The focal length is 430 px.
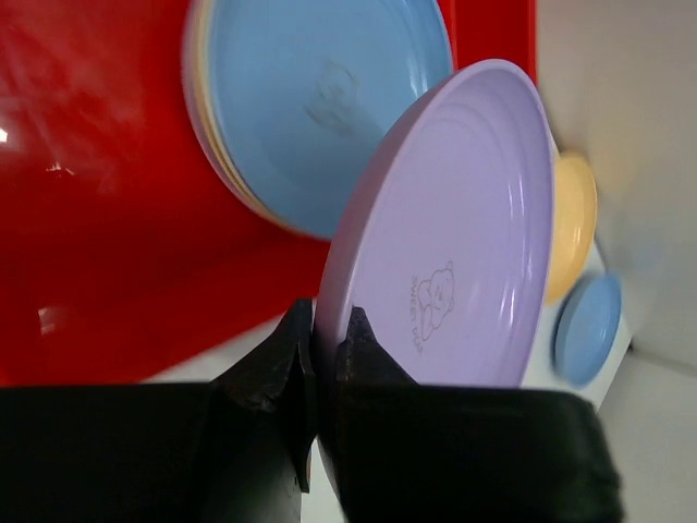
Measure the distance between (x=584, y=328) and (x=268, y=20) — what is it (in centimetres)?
71.9

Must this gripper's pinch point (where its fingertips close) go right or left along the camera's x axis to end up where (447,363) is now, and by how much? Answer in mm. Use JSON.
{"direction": "right", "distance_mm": 54}

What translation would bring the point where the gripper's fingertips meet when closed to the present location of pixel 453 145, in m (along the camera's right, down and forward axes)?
(0.048, -0.065, 0.022)

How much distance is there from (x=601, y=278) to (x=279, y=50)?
2.271 feet

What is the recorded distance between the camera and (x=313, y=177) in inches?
10.80

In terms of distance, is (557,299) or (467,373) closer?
(467,373)

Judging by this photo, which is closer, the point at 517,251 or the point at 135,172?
the point at 517,251

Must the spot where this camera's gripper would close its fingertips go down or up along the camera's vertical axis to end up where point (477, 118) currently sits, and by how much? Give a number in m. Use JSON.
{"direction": "up", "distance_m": 0.077}

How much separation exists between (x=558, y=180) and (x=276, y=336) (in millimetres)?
572

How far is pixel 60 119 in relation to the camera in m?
0.239

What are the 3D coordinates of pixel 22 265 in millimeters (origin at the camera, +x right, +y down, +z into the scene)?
(-185, 0, 240)

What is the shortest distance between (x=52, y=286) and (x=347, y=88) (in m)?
0.219

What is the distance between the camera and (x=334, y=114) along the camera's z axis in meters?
0.279

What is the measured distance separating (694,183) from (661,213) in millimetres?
76

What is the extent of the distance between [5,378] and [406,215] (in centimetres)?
18.6

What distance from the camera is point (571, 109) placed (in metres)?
0.531

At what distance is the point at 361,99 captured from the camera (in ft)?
0.946

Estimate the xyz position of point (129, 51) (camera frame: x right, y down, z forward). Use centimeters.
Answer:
(-13.1, -12.7, 25.2)

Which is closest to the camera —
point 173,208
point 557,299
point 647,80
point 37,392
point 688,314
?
point 37,392

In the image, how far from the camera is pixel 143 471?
30 millimetres

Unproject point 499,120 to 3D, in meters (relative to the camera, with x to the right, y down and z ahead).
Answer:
(0.065, -0.063, 0.184)

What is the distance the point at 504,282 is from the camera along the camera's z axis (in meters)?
0.237

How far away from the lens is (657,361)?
89.4cm

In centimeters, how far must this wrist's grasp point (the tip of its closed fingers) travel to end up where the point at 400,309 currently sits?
3.6

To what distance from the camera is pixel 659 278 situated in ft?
2.339

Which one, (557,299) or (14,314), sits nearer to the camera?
(14,314)

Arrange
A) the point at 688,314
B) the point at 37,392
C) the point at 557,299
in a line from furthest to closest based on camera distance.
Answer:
the point at 688,314, the point at 557,299, the point at 37,392
